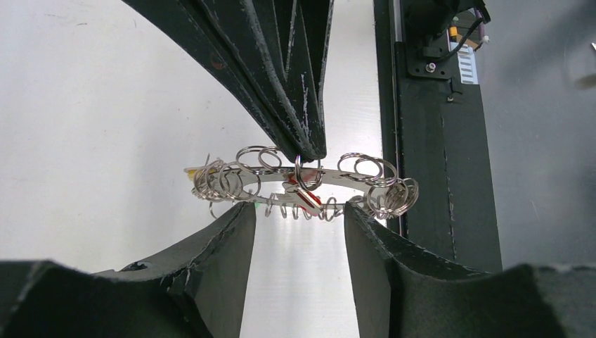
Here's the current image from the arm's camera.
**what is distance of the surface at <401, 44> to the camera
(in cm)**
46

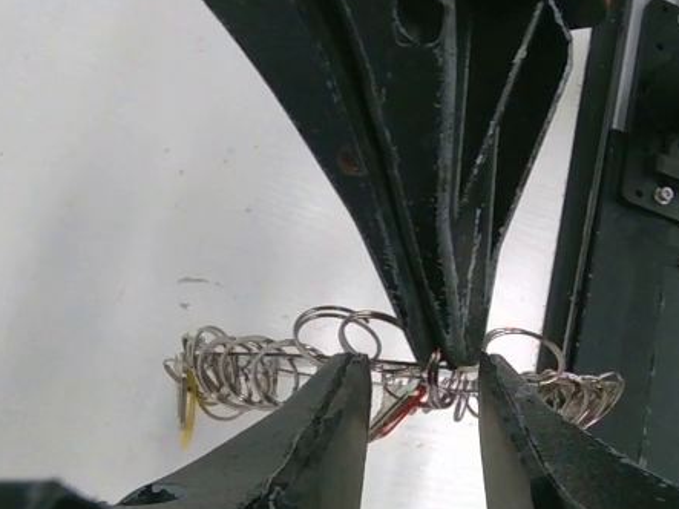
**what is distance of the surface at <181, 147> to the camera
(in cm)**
45

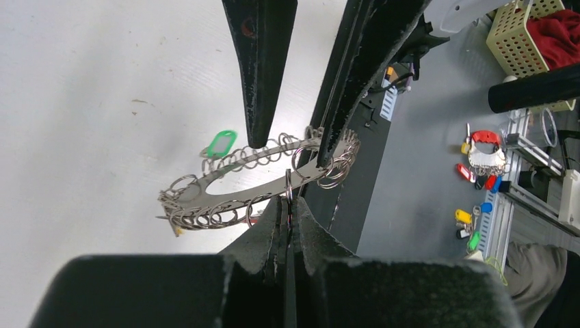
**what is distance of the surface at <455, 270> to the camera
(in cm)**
3

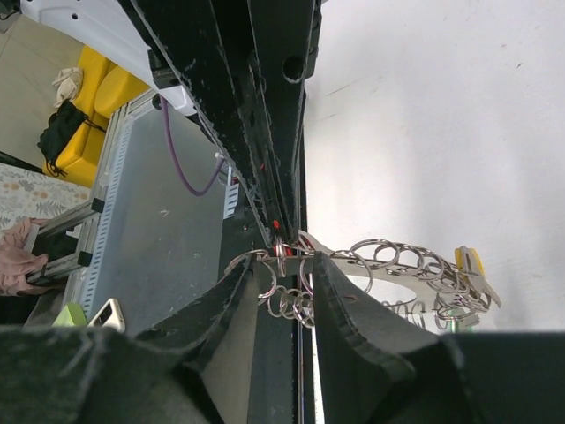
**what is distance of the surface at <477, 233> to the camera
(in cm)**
36

